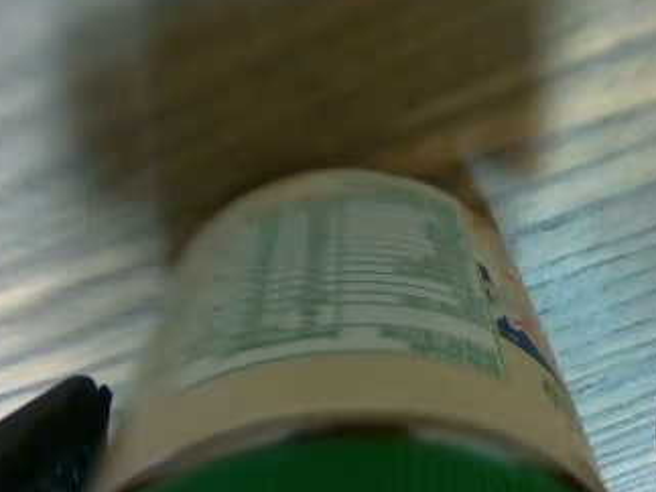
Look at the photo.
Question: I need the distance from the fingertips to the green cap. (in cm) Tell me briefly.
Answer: 3.7 centimetres.

